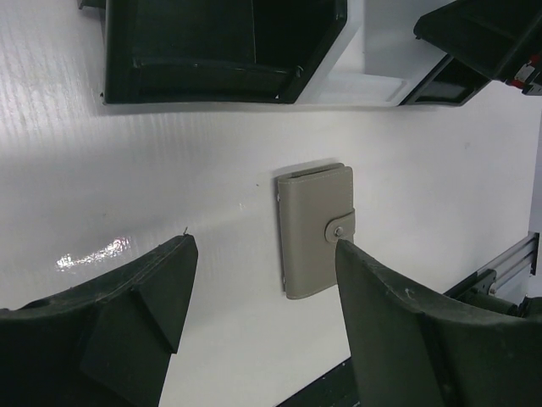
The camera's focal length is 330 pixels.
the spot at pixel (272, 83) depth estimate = 20.4 cm
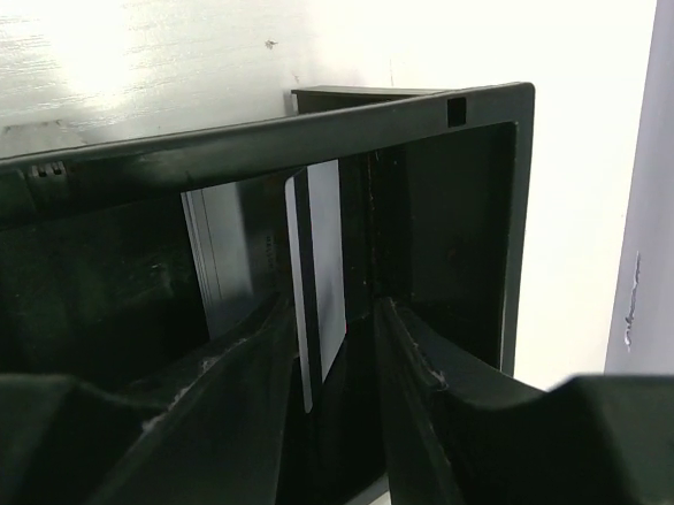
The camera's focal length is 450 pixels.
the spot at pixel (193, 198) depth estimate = 15.8 cm
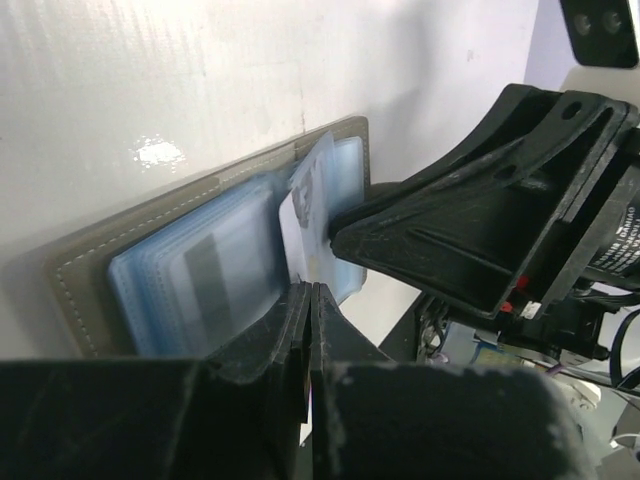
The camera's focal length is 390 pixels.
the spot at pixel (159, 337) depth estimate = 11.7 cm
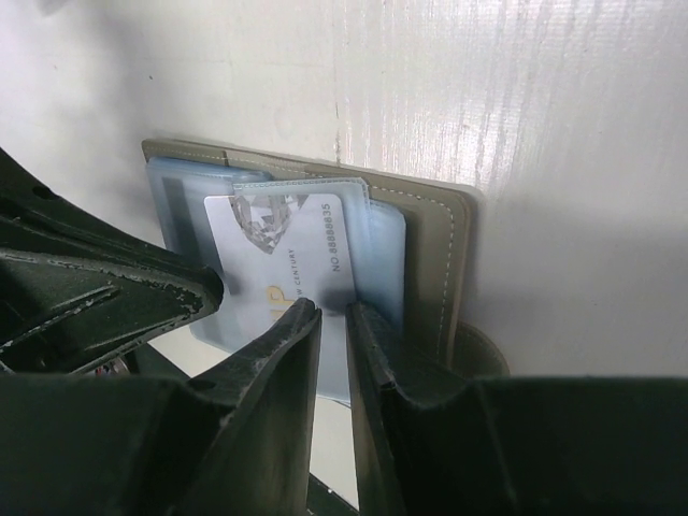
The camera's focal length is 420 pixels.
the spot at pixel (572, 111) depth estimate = 8.9 cm
